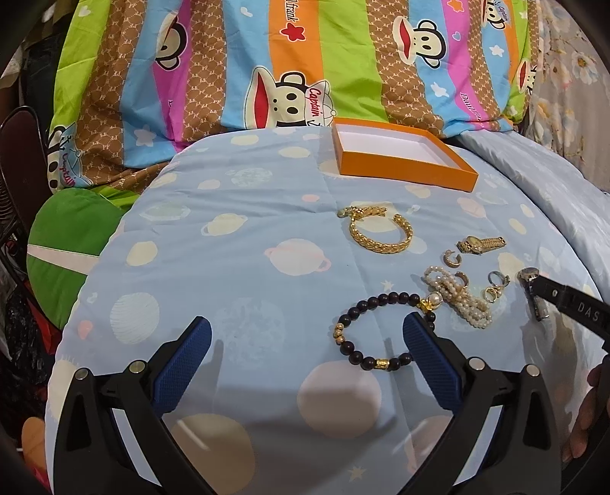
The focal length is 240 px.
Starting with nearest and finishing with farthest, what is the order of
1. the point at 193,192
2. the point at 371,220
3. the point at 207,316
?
1. the point at 207,316
2. the point at 371,220
3. the point at 193,192

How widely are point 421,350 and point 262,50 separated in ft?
2.005

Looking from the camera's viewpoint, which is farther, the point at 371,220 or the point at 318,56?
the point at 318,56

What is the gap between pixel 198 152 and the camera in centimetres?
34.9

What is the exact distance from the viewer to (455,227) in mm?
214

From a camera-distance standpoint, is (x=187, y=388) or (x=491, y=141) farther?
(x=491, y=141)

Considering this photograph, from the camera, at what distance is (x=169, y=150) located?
479 millimetres

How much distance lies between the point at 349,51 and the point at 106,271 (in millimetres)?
668

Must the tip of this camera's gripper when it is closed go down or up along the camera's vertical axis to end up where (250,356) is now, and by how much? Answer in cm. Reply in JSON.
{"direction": "down", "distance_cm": 3.1}

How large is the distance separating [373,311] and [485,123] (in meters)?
0.770

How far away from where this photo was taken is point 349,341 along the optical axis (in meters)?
0.131

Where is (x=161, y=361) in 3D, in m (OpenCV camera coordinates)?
(-0.053, 0.043, 0.068)

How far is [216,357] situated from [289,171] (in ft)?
0.777

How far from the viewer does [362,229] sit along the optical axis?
0.210 m

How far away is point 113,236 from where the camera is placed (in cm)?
20.1

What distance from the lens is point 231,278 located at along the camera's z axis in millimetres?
168

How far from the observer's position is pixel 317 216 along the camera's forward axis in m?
0.223

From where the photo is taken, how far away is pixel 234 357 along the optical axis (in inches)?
4.93

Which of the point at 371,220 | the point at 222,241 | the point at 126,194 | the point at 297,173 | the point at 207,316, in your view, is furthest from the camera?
the point at 126,194

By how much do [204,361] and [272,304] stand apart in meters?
0.060

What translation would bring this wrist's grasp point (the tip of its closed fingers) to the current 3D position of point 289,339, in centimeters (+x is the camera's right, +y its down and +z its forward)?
(-0.9, 2.2, 0.5)

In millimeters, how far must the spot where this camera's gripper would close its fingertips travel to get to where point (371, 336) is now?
48

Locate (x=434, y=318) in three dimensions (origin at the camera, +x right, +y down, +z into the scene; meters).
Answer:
(0.089, 0.049, 0.138)

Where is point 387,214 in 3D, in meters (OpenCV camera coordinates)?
(0.084, -0.033, 0.226)

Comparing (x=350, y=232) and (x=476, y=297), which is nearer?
(x=476, y=297)

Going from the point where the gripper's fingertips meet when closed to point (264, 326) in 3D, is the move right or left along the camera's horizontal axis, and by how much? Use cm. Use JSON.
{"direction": "left", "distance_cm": 2.6}

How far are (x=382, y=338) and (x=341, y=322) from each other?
0.029 meters
